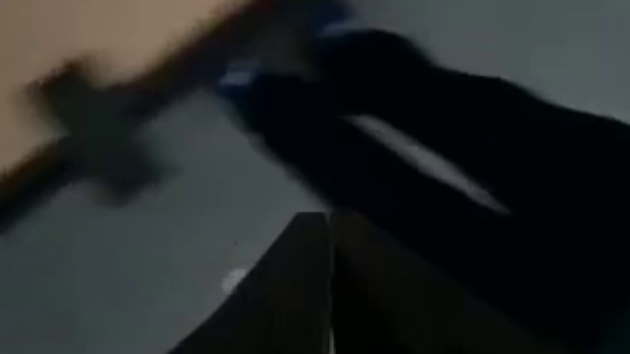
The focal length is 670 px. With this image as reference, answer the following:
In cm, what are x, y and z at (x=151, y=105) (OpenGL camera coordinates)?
(-5.9, 2.6, -23.6)

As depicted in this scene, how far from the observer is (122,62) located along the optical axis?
0.733ft

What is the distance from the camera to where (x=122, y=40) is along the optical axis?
22.0 centimetres

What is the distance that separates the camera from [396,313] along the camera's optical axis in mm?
73

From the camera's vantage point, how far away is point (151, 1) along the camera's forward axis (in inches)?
8.56

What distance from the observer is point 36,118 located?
22.0cm

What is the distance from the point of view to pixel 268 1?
0.240 meters

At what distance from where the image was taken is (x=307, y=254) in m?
0.087

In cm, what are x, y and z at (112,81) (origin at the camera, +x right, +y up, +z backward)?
(-7.1, 3.3, -22.5)

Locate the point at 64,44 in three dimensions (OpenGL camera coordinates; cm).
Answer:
(-8.2, 4.4, -21.1)

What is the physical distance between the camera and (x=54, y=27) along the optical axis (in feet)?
0.678

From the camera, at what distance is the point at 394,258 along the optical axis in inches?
3.42
